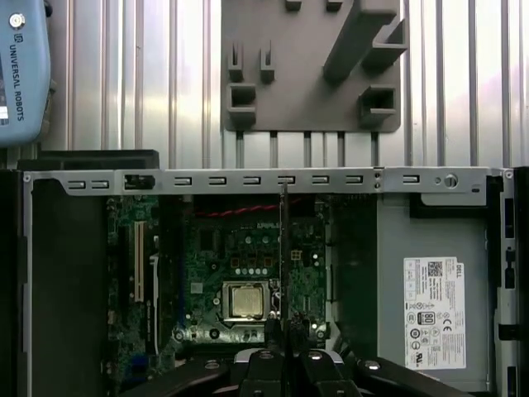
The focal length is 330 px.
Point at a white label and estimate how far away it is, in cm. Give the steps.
Location: (434, 310)
Opposite edges: (433, 257), (435, 369)
Size in pixels = √((435 - 433)² + (369 - 257)²) = 112 px
True size ≈ 7.8 cm
Distance = focal length × true size / size in pixels = 330 × 7.8 / 112 = 23.0 cm
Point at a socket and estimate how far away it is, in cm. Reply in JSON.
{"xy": [246, 300], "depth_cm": 36.1}
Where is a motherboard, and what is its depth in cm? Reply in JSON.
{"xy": [224, 249], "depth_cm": 36.3}
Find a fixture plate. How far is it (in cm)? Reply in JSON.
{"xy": [306, 74], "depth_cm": 37.8}
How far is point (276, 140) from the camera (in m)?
0.386
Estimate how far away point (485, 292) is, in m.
0.226
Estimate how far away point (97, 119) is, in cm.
38.0
